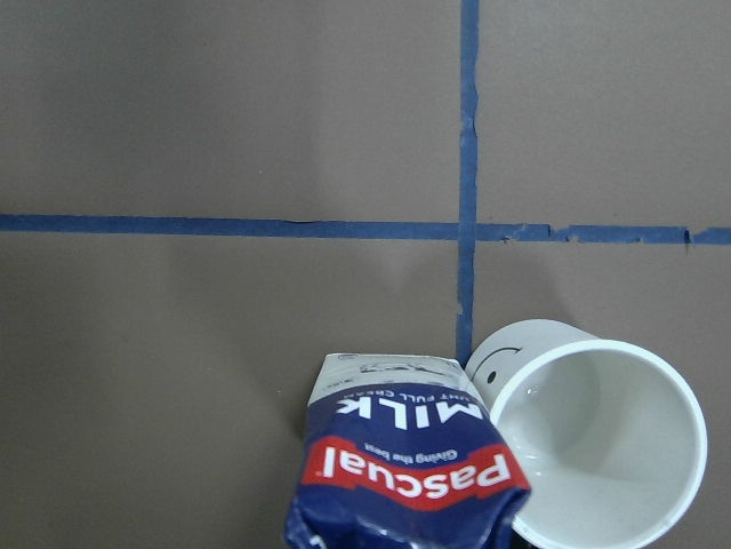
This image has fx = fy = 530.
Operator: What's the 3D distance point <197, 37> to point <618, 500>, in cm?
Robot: Looks like 32.4 cm.
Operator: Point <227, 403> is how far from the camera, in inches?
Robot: It's roughly 12.2 in from the lens.
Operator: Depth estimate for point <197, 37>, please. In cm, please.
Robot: Close to 29.6 cm.
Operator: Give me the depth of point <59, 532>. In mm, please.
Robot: 316 mm, roughly.
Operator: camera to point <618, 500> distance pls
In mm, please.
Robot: Maybe 251 mm.
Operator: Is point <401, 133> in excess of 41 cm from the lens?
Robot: No
